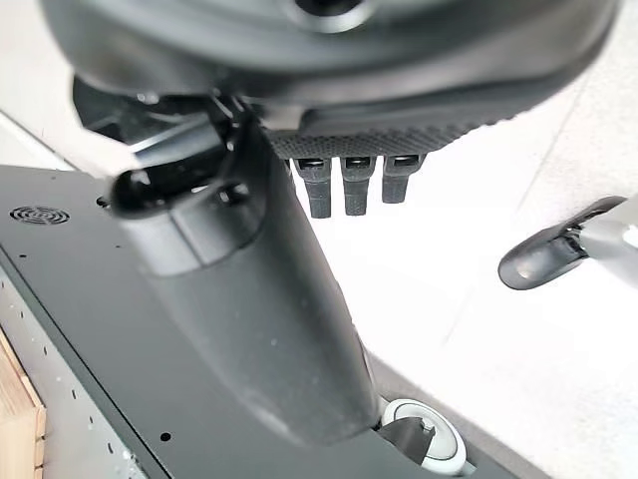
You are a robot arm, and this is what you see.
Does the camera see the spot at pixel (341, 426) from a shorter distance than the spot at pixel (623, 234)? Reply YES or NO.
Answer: YES
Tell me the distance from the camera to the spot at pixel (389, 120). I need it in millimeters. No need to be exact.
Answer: approx. 63 mm
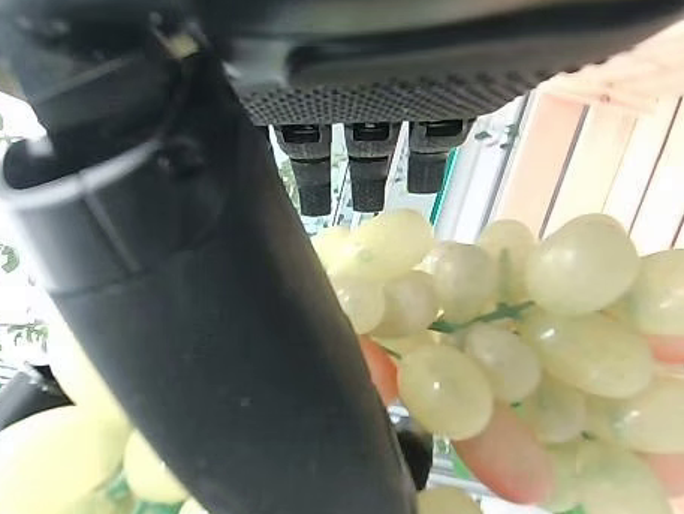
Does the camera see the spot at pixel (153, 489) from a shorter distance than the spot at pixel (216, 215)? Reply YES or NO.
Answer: NO
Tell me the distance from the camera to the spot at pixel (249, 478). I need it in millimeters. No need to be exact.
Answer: approx. 73 mm
